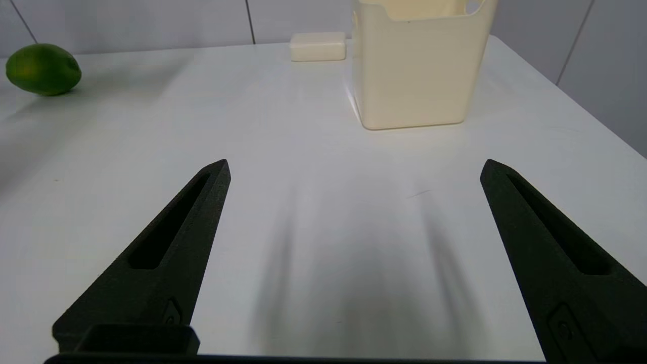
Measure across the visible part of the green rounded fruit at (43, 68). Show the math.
Physical size ≈ 6.6 cm
Opposite edges: (43, 43), (43, 95)
Size in pixels = 95 − 43 = 52 px
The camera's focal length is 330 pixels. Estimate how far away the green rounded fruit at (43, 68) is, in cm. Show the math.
Distance from the camera = focal length × physical size ÷ size in pixels = 330 × 6.6 ÷ 52 = 41.9 cm
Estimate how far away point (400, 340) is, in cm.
19.5
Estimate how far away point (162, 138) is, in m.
0.372
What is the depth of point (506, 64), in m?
0.485
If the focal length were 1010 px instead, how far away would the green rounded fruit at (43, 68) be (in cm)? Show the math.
Distance from the camera = focal length × physical size ÷ size in pixels = 1010 × 6.6 ÷ 52 = 128.2 cm
